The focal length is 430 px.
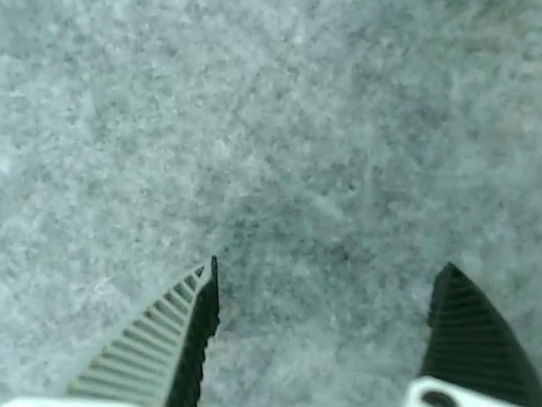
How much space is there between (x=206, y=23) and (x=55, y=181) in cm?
5.9

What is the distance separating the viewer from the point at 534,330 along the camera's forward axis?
0.446ft

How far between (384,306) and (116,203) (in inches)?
3.28

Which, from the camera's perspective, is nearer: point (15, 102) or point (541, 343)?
point (15, 102)

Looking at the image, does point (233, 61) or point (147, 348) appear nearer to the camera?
point (147, 348)

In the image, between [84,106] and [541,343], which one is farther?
[541,343]

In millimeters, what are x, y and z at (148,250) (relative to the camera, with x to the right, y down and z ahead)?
(-35, 13, 123)

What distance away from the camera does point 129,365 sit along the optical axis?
0.083 m

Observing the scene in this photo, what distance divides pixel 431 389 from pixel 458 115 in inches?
3.15

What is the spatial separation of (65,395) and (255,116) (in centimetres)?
7.8

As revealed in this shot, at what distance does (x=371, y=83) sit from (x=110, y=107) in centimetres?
7.1

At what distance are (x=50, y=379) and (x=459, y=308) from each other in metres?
0.114

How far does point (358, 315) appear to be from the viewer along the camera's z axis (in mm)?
131

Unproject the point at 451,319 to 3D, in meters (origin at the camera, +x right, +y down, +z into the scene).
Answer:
(0.038, 0.024, 0.093)

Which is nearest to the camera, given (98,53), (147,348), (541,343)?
(147,348)

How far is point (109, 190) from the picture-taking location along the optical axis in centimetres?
11.9

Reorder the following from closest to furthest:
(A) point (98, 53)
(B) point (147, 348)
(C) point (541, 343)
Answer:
(B) point (147, 348)
(A) point (98, 53)
(C) point (541, 343)

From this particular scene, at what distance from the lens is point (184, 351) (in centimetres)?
8.7

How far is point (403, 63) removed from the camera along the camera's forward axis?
119 millimetres

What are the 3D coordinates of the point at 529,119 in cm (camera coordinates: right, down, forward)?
(7.3, -2.4, 12.5)

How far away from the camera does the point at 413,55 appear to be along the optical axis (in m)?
0.119

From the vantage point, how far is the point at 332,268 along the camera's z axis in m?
0.128

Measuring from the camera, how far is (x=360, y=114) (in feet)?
0.396
